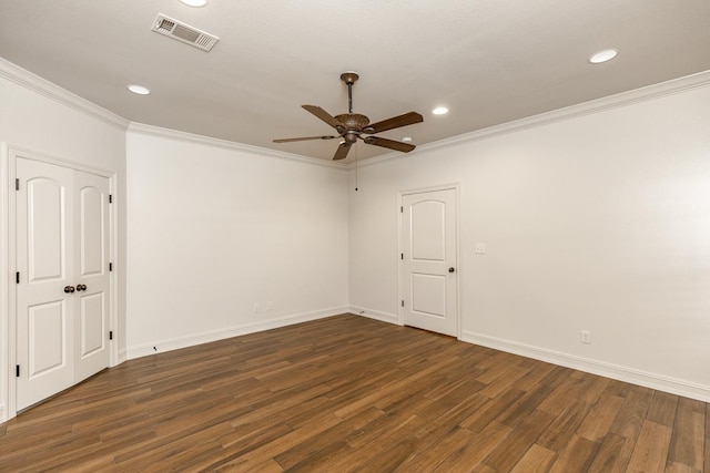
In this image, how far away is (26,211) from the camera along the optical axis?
9.31ft

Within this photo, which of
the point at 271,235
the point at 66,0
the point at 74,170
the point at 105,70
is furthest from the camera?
the point at 271,235

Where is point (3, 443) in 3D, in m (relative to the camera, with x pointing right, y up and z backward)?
(-2.48, -1.46, -2.32)

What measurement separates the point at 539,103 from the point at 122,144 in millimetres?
4766

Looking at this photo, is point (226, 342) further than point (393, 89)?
Yes

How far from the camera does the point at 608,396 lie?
2.99 m

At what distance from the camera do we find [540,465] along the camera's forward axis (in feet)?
6.85

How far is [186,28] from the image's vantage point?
220 cm

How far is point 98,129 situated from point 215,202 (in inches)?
60.5

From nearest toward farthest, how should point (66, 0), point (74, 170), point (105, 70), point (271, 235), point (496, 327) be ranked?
point (66, 0) < point (105, 70) < point (74, 170) < point (496, 327) < point (271, 235)

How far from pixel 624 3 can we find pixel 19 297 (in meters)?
4.92

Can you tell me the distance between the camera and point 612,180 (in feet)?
11.1

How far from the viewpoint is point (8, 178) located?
2666 millimetres

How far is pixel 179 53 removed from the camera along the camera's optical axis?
8.26ft

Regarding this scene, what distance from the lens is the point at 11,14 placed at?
6.75ft

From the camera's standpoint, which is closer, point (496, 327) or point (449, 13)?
point (449, 13)

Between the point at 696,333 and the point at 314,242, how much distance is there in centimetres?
485

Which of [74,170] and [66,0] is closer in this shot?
[66,0]

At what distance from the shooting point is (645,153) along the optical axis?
3213 millimetres

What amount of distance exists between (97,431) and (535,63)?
14.7 feet

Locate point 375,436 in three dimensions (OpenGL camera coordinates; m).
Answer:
(0.15, -1.46, -2.39)

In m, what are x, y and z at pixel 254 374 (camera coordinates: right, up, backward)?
(-1.07, -1.47, -3.49)

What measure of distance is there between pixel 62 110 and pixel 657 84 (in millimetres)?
5611
